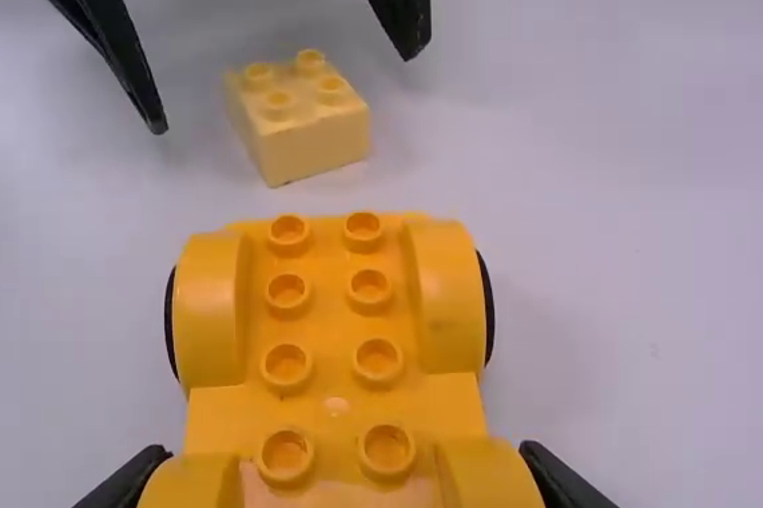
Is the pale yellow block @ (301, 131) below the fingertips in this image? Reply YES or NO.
NO.

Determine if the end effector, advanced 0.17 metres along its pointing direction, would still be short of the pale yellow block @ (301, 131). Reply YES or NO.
NO

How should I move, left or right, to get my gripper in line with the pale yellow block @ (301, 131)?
From what I can see, left.

